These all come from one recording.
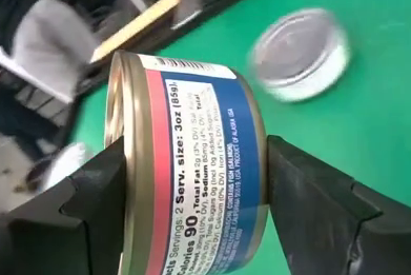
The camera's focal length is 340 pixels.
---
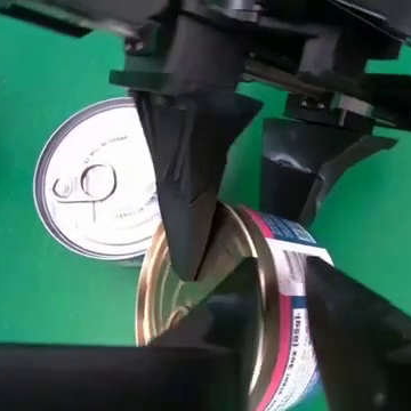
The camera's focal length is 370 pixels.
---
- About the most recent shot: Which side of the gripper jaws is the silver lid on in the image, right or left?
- left
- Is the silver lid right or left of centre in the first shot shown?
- right
